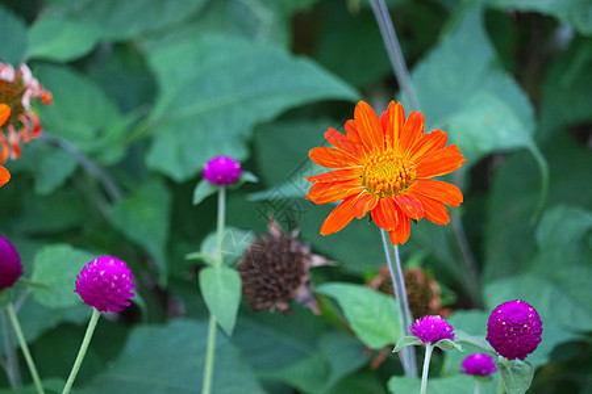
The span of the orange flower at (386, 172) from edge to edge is 6 cm.
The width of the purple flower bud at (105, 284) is 2 cm.
